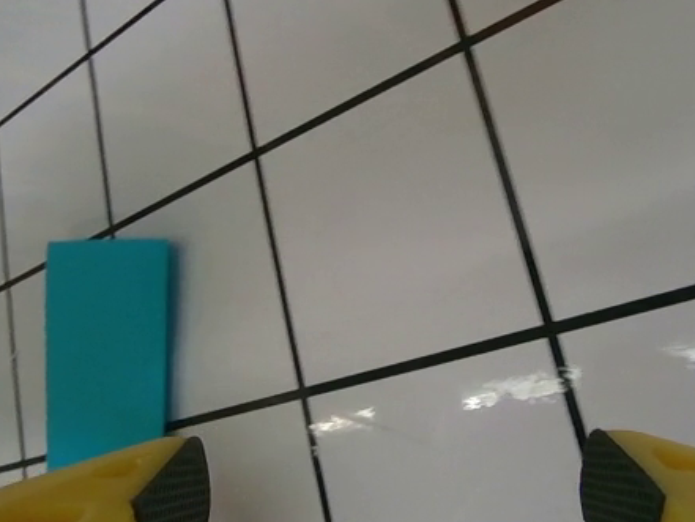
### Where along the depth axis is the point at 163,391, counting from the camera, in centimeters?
28.2

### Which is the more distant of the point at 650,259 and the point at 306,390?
point at 306,390

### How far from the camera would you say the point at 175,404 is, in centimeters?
28.3

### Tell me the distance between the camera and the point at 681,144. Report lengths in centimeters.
17.0

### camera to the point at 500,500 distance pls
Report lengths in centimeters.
19.5

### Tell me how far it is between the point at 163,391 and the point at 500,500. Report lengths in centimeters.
15.6

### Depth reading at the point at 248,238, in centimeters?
26.2

